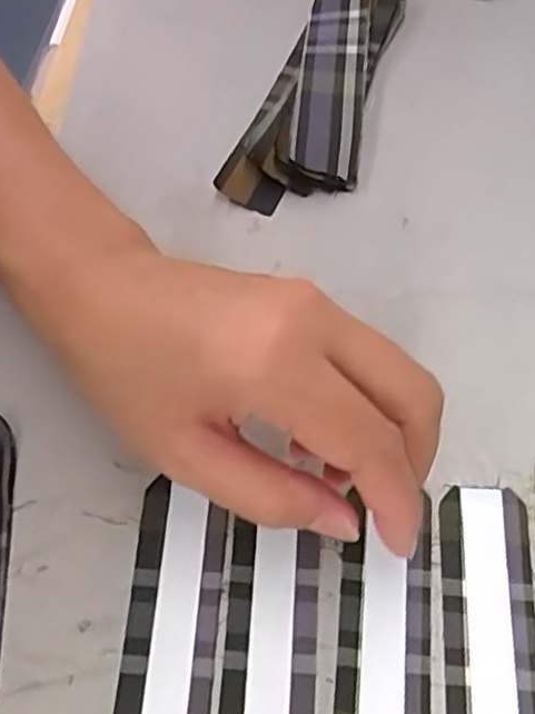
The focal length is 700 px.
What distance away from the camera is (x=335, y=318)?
0.661 feet

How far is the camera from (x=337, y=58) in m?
0.346

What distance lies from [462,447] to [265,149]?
16.3 cm

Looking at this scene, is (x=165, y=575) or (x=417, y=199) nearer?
(x=165, y=575)

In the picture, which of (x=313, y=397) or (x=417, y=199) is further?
(x=417, y=199)

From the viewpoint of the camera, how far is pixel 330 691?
0.243 meters

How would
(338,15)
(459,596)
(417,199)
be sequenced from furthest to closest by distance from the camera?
(338,15) > (417,199) > (459,596)

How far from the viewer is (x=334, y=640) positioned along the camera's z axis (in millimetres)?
248

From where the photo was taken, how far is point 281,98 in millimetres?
350

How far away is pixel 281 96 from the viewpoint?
353 mm

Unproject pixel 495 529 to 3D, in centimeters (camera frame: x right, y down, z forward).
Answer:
(8.5, 6.4, 26.1)

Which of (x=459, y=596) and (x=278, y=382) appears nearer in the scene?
(x=278, y=382)

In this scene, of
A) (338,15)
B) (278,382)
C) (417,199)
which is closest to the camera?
(278,382)

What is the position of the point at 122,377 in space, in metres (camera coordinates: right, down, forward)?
(-0.041, 0.006, 0.204)

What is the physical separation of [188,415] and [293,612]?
96mm

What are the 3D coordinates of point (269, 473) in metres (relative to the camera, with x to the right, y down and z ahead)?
(0.001, 0.034, 0.212)

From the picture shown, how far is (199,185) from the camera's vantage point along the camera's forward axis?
33.1cm

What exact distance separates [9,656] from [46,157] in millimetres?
175

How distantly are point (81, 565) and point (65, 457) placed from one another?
42 millimetres

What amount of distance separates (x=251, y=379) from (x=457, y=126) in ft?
0.688

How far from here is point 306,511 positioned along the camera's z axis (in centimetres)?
21.3

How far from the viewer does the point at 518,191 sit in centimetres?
30.8

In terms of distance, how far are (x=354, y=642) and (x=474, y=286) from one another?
150 mm
